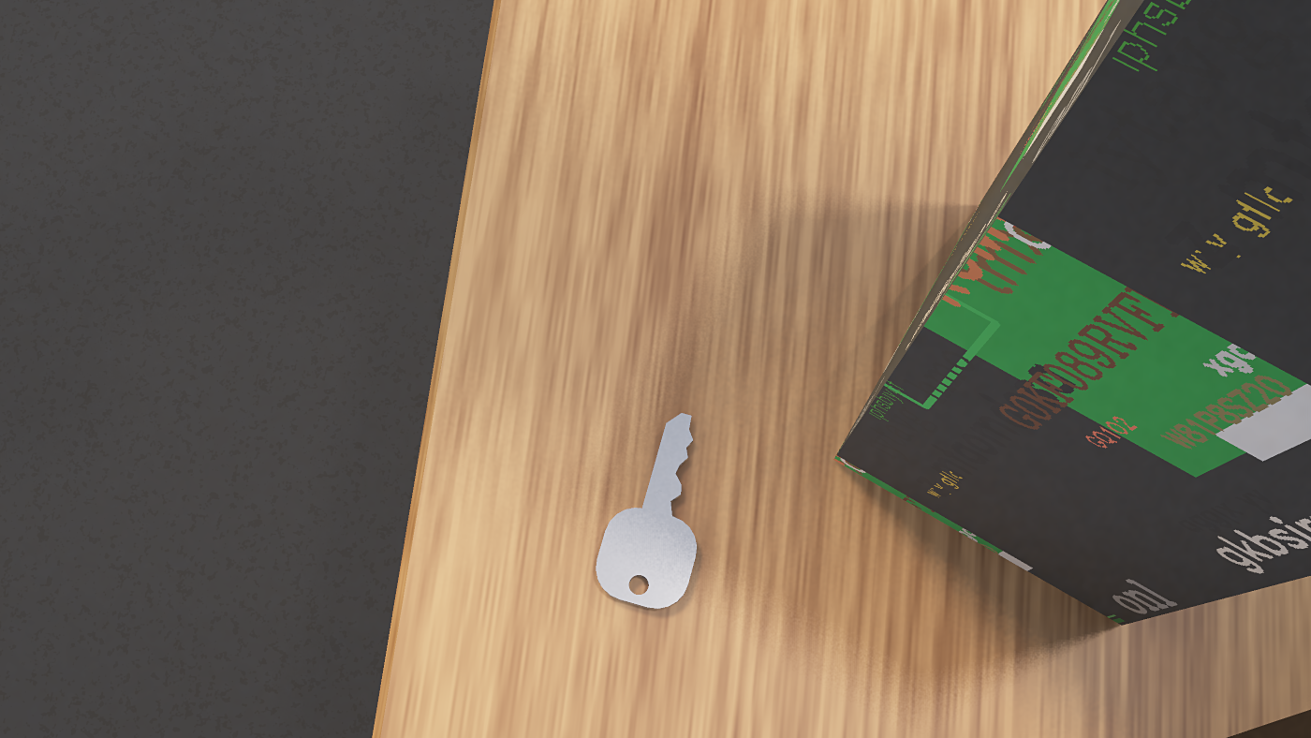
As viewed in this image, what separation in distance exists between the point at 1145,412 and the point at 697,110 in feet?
0.495

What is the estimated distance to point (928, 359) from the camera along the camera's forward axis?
20.3cm

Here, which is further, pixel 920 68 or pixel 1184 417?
pixel 920 68

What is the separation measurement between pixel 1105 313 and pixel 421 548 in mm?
159

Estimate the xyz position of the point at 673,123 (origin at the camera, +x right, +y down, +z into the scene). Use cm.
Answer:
(0.4, -5.5, 30.2)

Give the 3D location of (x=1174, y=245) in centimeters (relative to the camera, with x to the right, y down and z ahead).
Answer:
(5.3, -1.3, 13.9)

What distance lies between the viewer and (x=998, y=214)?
154mm

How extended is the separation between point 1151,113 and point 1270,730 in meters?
0.179

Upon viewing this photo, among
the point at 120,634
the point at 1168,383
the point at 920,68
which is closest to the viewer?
the point at 1168,383

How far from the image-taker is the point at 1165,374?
0.542 ft

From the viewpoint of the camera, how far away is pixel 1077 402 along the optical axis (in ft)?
0.613

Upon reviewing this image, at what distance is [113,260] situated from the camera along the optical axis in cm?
96.6

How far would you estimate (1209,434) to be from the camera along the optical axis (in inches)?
6.82

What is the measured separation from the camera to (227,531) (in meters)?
0.914

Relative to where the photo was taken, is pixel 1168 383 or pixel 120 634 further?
pixel 120 634

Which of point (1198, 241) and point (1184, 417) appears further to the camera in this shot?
point (1184, 417)

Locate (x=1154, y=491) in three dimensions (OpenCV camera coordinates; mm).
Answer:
(74, 18, 200)

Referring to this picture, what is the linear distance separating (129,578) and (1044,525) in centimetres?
79.3

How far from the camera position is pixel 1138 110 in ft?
0.402

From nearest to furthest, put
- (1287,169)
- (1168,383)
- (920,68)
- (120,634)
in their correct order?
1. (1287,169)
2. (1168,383)
3. (920,68)
4. (120,634)

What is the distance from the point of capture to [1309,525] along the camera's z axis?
18.1 centimetres

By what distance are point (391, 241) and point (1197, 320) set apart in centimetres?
86.5

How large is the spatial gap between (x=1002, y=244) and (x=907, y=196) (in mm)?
142
